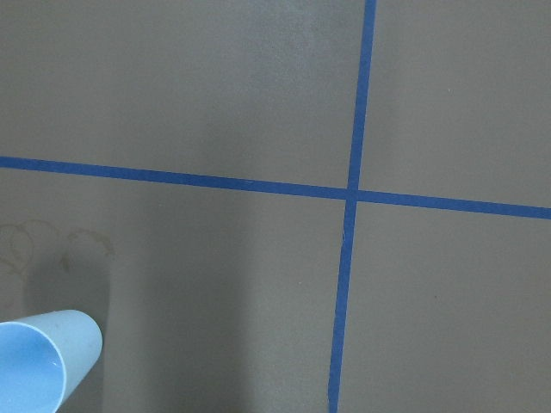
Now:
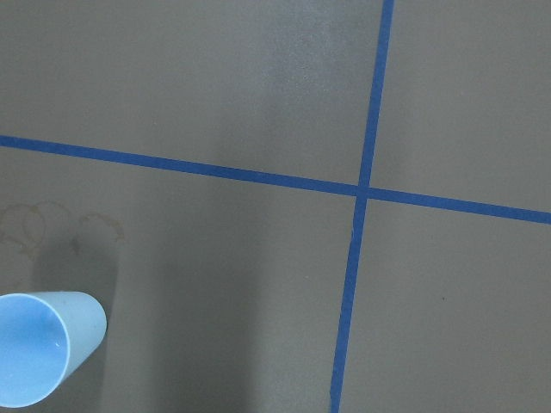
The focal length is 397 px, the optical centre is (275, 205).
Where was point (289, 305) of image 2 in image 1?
[284, 311]
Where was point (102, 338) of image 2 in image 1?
[99, 355]
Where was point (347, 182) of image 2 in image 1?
[335, 186]
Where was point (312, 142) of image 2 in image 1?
[299, 147]
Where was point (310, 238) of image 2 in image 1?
[301, 244]
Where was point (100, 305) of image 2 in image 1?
[94, 321]
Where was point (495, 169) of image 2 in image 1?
[484, 166]
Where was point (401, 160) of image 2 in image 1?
[389, 161]
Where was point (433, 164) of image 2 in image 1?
[422, 164]
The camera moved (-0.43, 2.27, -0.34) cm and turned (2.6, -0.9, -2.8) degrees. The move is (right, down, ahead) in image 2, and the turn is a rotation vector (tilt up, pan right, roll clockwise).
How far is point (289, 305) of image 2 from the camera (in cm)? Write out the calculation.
Match in image 1: (284, 311)
Lens distortion: small
Corrected for the turn = (284, 311) rotated by (-2.6, 0.9, 2.8) degrees = (285, 331)
Shift in y = 331 - 305 = 26 px
Pixels from centre = 331 - 205 = 126 px
Depth = (focal length · move down - pixels from centre · move ahead) / shift = (397 · 2.27 - 126 · (-0.34)) / 26 = (901.19 - (-42.84)) / 26 = 944.03 / 26 = 36.3 cm
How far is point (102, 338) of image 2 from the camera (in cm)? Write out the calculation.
Match in image 1: (99, 355)
Lens distortion: small
Corrected for the turn = (99, 355) rotated by (-2.6, 0.9, 2.8) degrees = (96, 366)
Shift in y = 366 - 338 = 28 px
Pixels from centre = 366 - 205 = 161 px
Depth = (focal length · move down - pixels from centre · move ahead) / shift = (397 · 2.27 - 161 · (-0.34)) / 28 = (901.19 - (-54.74)) / 28 = 955.93 / 28 = 34.1 cm
